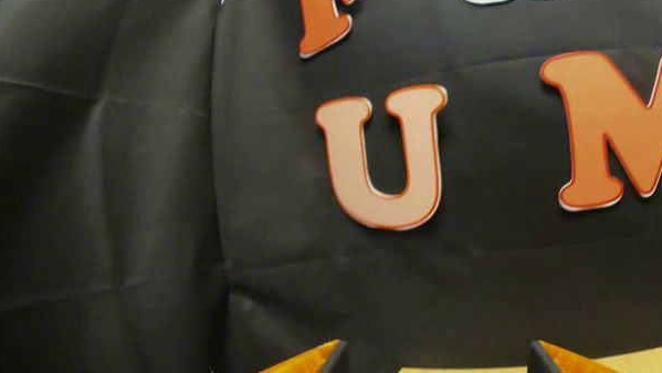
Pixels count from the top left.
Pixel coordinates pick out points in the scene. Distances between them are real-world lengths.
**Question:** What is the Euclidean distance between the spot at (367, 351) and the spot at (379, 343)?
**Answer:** 1.9 inches

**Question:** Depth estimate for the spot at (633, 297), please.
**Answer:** 19.0 inches

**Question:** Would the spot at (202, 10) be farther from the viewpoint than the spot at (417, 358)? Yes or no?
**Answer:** yes

